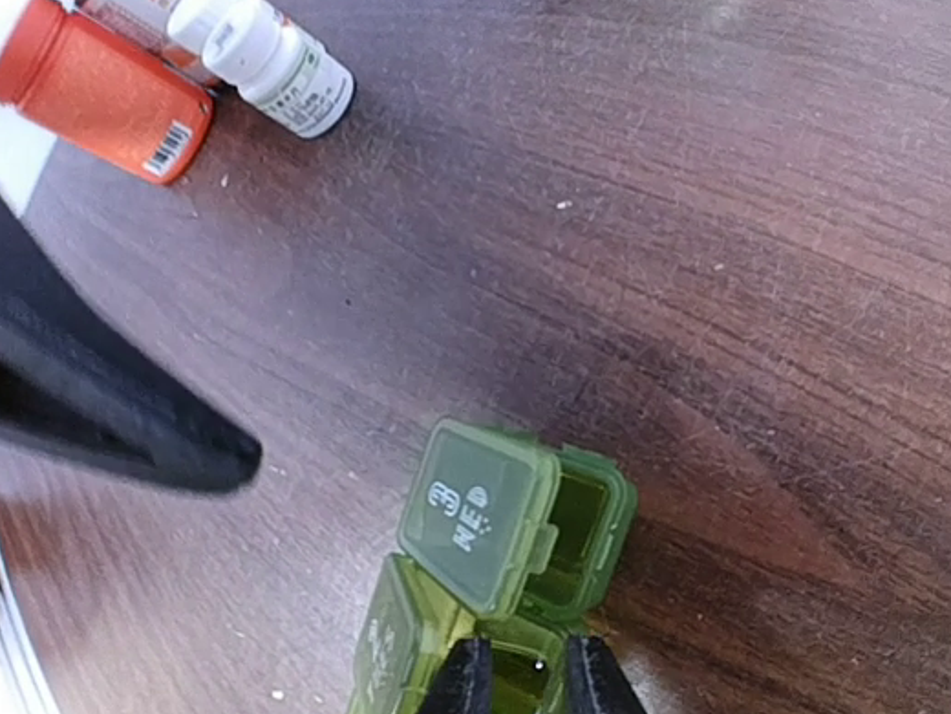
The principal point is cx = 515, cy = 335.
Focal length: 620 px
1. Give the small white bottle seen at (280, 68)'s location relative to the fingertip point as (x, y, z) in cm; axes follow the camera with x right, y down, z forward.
-7.8, -14.0, 8.7
